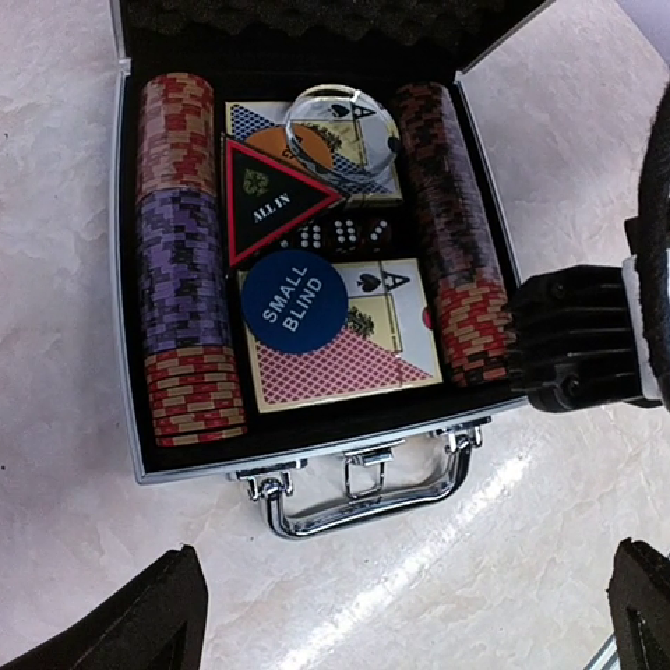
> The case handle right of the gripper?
no
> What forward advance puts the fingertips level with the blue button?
14.1 cm
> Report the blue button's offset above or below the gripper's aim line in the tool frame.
up 1.0 cm
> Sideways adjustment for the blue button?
left 4.8 cm
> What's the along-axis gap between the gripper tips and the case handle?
10.6 cm
